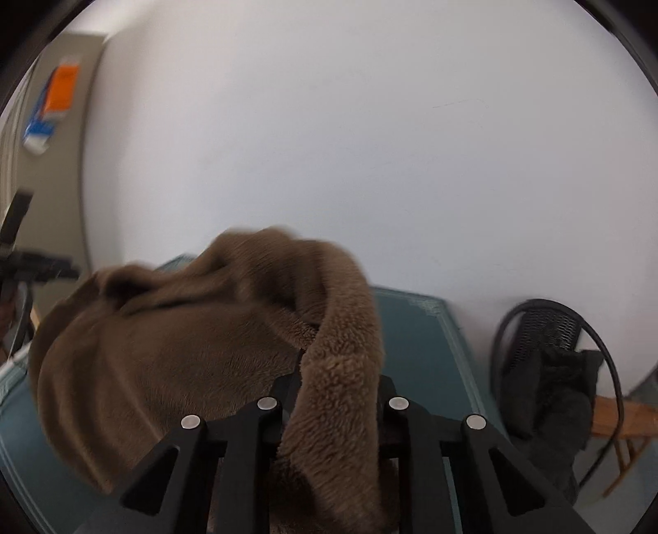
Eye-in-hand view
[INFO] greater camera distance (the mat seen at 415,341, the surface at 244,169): surface at 244,169
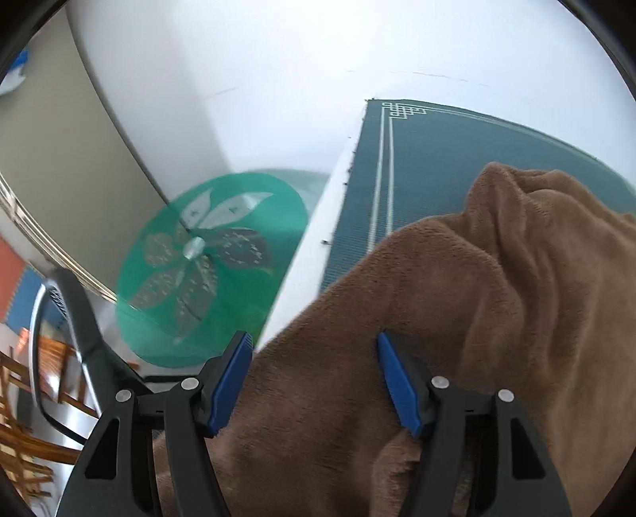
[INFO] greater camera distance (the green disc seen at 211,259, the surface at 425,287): green disc seen at 211,259
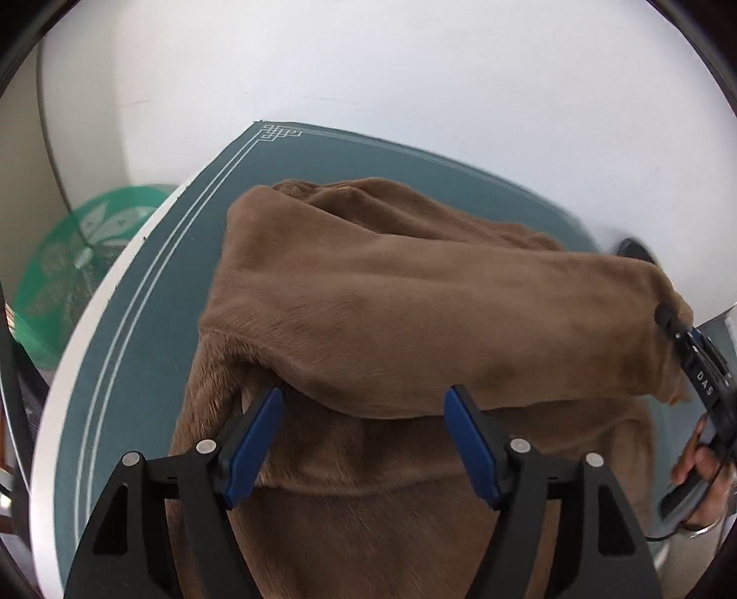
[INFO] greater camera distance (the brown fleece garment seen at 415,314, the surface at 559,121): surface at 559,121
